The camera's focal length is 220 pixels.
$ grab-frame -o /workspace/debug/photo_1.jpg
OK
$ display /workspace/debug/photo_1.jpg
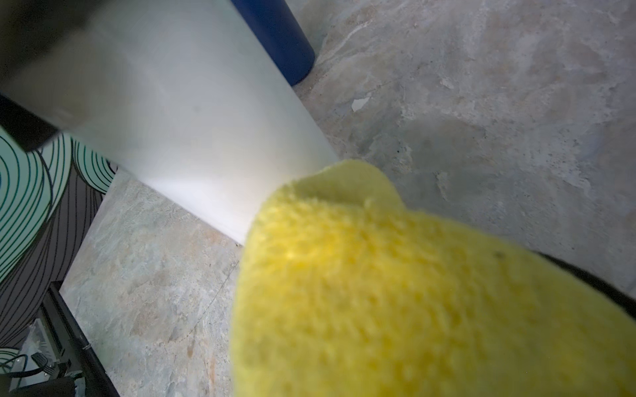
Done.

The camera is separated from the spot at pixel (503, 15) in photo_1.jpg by 20.8 cm.
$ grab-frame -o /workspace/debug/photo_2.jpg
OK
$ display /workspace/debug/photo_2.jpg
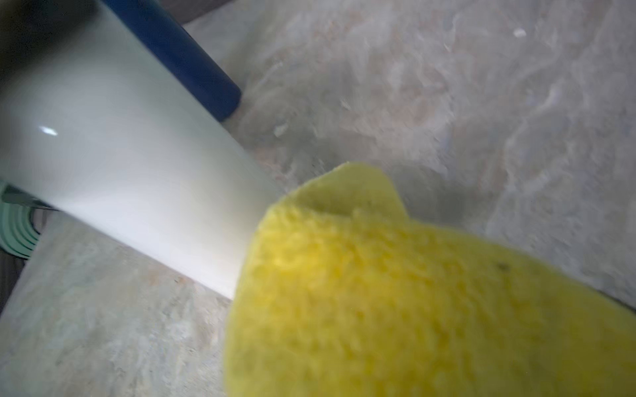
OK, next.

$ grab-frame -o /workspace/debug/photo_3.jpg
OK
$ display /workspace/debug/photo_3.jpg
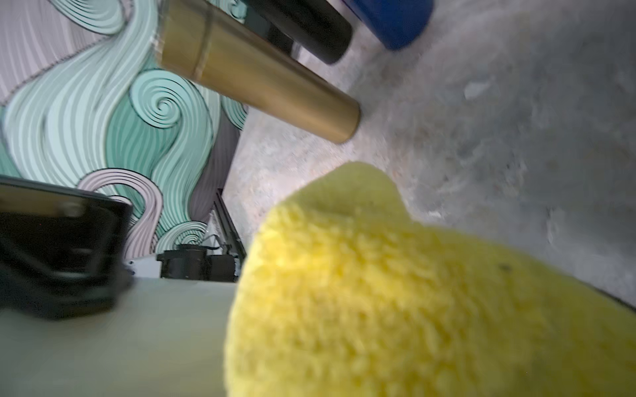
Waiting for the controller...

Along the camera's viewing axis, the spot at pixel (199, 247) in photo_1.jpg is 29.9 cm out.
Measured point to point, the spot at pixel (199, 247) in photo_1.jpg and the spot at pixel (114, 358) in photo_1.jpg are 19.0 cm apart.
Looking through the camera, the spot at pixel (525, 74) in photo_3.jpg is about 17.7 cm away.
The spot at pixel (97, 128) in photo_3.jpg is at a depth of 53.2 cm.
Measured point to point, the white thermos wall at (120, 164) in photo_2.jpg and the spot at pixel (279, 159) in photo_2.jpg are 19.4 cm apart.
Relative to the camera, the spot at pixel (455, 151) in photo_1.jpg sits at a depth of 19.0 cm.
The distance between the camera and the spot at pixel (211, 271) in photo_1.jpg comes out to 27.5 cm.
